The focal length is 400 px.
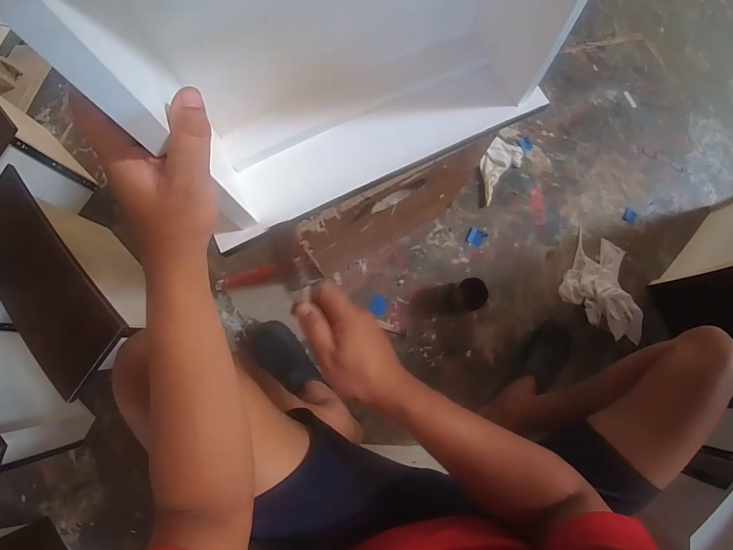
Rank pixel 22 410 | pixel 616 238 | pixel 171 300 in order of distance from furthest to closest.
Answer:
1. pixel 616 238
2. pixel 22 410
3. pixel 171 300

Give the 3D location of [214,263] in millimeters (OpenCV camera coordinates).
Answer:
(-334, -22, 847)

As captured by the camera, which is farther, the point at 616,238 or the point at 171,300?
the point at 616,238

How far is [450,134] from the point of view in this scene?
0.418 m

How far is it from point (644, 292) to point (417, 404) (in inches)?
33.58

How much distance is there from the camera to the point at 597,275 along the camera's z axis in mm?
865

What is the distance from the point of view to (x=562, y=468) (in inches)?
14.19

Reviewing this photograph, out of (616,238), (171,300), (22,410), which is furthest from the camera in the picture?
(616,238)

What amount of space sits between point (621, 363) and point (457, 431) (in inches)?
14.87

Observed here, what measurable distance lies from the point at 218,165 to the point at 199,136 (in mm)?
209

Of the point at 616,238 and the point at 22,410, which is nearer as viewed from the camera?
the point at 22,410

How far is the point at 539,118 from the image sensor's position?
927mm

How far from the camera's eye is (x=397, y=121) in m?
0.412

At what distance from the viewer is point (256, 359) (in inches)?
34.27

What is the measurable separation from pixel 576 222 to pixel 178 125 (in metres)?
0.941

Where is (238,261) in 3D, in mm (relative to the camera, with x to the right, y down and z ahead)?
(-279, -29, 851)

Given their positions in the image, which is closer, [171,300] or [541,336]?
[171,300]

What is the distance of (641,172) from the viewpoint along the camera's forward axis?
3.037ft

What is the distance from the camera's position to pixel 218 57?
0.375 metres

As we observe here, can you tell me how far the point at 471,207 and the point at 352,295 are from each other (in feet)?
1.103

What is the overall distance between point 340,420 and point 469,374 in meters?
0.298

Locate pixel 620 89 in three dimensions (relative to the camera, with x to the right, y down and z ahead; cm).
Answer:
(81.6, -54.4, 97.2)

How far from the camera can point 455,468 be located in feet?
1.222
